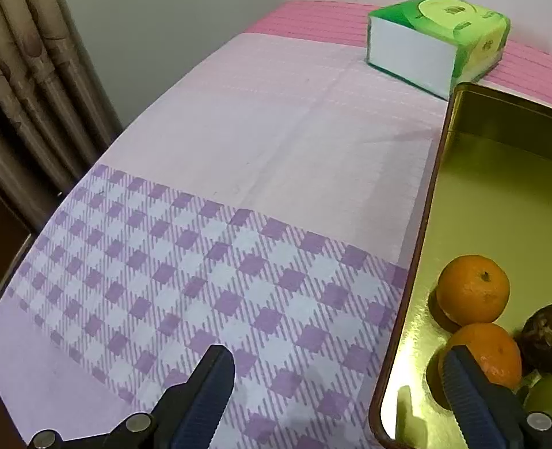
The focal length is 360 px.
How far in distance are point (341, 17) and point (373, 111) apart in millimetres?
230

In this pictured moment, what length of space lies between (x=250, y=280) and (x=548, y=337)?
0.161 metres

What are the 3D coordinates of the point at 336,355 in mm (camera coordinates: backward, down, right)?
(-167, 65, 29)

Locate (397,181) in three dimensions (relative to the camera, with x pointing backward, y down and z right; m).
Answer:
(-0.228, -0.030, 0.081)

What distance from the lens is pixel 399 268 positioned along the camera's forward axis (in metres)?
0.190

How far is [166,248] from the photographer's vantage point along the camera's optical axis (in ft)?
0.737

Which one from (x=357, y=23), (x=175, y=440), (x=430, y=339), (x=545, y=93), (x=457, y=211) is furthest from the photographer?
(x=357, y=23)

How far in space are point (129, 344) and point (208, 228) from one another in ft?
0.290

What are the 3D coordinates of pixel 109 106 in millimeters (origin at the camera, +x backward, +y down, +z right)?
(-982, -368, -531)

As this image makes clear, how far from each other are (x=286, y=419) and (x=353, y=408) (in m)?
0.033

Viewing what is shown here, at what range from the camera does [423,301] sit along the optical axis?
0.175m

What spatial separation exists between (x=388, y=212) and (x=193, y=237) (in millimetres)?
125

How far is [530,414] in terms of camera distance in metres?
0.061

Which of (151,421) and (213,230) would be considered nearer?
(151,421)

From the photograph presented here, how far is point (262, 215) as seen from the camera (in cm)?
22.6

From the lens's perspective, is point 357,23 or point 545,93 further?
point 357,23

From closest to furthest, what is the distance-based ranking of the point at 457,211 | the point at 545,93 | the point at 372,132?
the point at 457,211
the point at 372,132
the point at 545,93

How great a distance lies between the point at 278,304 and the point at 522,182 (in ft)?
0.632

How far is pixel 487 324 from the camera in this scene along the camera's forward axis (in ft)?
0.442

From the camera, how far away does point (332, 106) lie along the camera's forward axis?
0.287m

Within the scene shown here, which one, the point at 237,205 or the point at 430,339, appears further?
the point at 237,205

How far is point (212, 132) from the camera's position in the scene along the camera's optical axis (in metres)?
0.289

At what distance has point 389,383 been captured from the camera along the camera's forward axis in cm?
15.3
